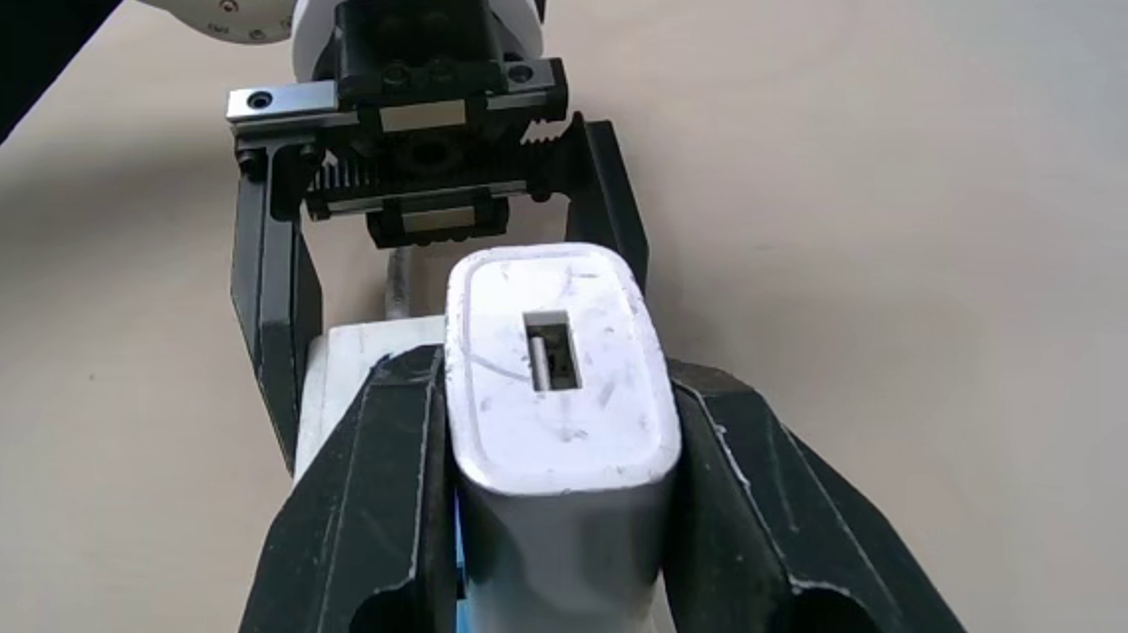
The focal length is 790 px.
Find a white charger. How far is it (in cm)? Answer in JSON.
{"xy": [557, 376], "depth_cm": 8.4}
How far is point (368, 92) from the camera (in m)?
0.17
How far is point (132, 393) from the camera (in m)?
0.19
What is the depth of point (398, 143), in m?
0.19
